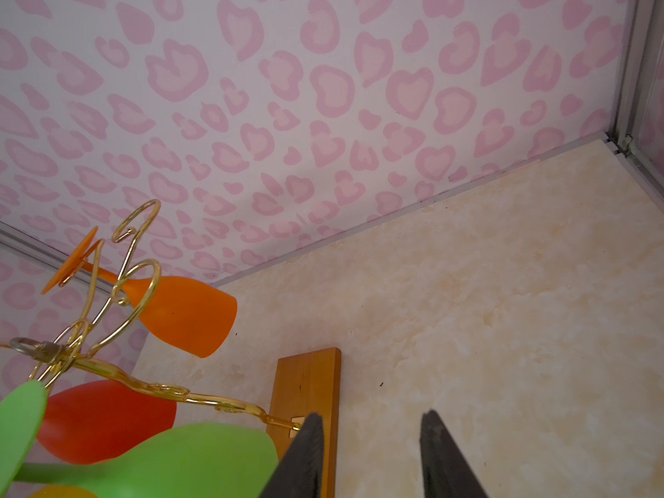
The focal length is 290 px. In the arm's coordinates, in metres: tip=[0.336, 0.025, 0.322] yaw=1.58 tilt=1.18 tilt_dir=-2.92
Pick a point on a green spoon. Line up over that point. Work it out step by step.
Green spoon: pixel (178, 490)
Going straight down, the gripper lands at: (499, 482)
Offset right in the picture ≈ -0.161 m
Offset up in the picture ≈ -0.010 m
Picture right, in the arm's axes = (cos(yaw), sin(yaw)) = (cos(1.58), sin(1.58)) = (-0.009, 1.000)
Picture up, in the arm's axes = (-sin(yaw), cos(yaw)) = (-1.000, -0.009)
Move = offset right × picture right + offset up × picture up = -0.161 × (-0.009, 1.000) + (-0.010) × (-1.000, -0.009) = (0.011, -0.161) m
New position = tip + move = (0.336, 0.025) + (0.011, -0.161) = (0.347, -0.136) m
Length of the move = √(0.011² + (-0.161)²) = 0.161 m
Lined up before the move (within 0.02 m)? 0.161 ≥ 0.02, so no
